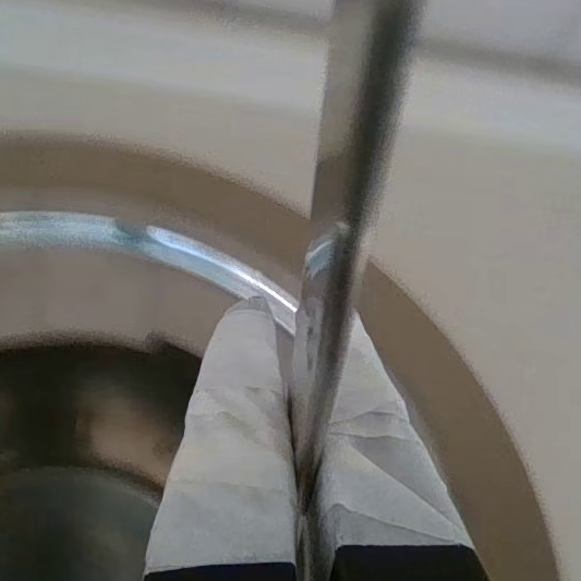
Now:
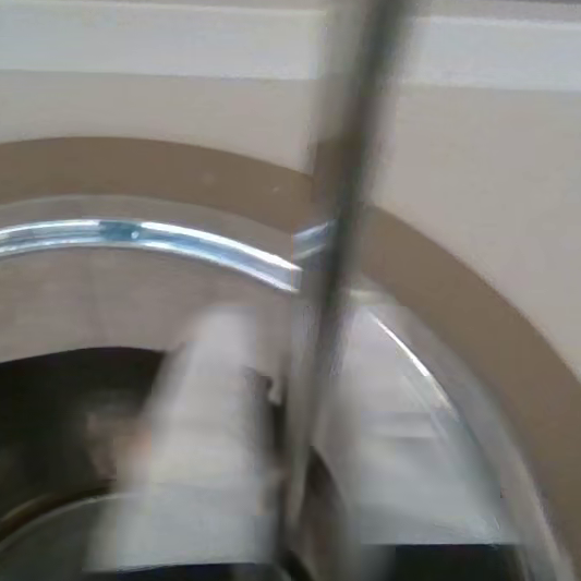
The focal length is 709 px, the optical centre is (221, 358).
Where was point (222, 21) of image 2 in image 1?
[201, 41]
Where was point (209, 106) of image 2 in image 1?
[182, 118]
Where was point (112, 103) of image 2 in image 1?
[92, 105]
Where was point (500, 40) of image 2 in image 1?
[441, 88]
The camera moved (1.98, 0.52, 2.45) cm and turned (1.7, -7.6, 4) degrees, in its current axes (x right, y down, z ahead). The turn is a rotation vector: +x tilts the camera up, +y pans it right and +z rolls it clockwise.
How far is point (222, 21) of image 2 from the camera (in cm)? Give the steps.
In image 1: (201, 41)
Lens distortion: small
Corrected for the turn = (201, 41) rotated by (-1.7, 7.6, -4) degrees = (274, 64)
Shift in x = 274 - 222 = 52 px
Pixels from centre = 274 - 221 = 53 px
Depth = (focal length * move right - pixels from centre * move ahead) / shift = (709 * 1.98 - 53 * 2.45) / 52 = (1403.82 - 129.85) / 52 = 1273.97 / 52 = 24.5 cm
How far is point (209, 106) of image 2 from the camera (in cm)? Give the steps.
In image 1: (182, 118)
Lens distortion: small
Corrected for the turn = (182, 118) rotated by (-1.7, 7.6, -4) degrees = (260, 141)
Shift in x = 260 - 209 = 51 px
Pixels from centre = 260 - 221 = 39 px
Depth = (focal length * move right - pixels from centre * move ahead) / shift = (709 * 1.98 - 39 * 2.45) / 51 = (1403.82 - 95.55) / 51 = 1308.27 / 51 = 25.7 cm
